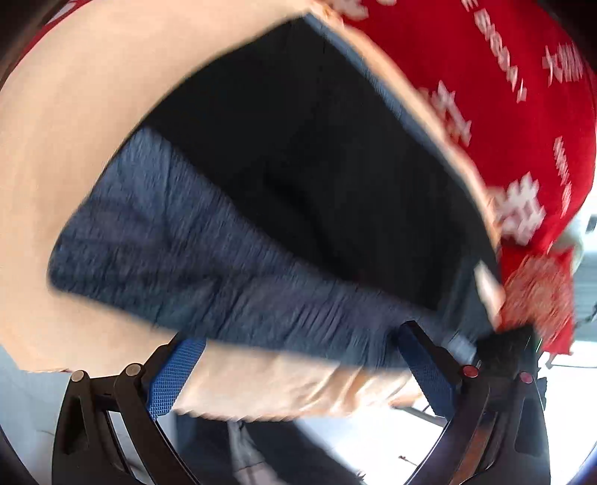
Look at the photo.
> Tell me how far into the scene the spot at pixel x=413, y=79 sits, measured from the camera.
It's roughly 26.1 centimetres from the lens.
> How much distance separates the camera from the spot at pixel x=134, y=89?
7.3 centimetres or so.
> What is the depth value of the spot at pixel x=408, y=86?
Depth: 27.5 centimetres.
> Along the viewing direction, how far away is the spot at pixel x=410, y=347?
The spot at pixel x=410, y=347 sits about 9.6 centimetres away.
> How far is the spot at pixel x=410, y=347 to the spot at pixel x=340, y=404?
14.5 centimetres or so.
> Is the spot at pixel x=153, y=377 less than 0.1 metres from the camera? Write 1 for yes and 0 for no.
1
